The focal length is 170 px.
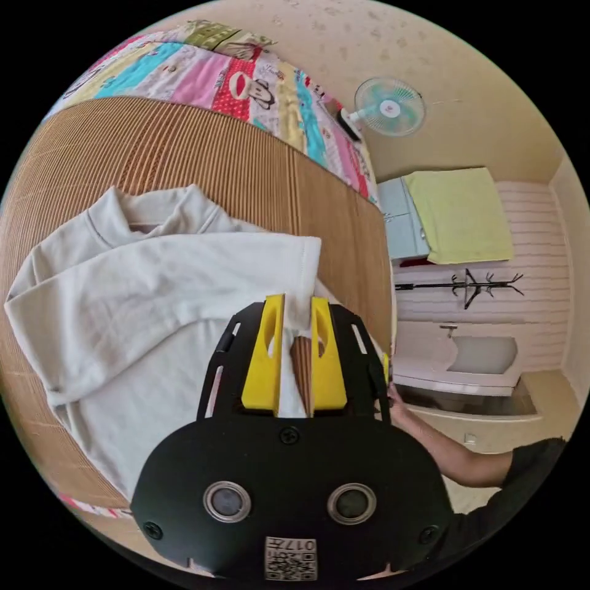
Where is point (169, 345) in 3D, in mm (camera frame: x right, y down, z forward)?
(-163, 56, 182)

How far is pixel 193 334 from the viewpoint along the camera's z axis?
0.661 feet

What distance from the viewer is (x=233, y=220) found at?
242mm

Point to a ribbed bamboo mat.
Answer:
(246, 178)

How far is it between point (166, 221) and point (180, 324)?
13.2cm

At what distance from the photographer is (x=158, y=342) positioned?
168mm

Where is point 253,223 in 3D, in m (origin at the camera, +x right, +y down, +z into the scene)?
(-0.077, -0.137, 0.283)

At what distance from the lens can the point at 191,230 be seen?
7.59 inches

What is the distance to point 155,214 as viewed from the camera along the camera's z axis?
16.5 cm

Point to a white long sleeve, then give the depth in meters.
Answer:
[153, 295], 0.159 meters

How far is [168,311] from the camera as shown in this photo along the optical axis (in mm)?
174

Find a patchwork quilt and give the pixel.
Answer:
[246,80]

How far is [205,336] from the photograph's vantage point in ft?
0.690

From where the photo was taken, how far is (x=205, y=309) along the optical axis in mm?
199

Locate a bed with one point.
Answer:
(203, 160)
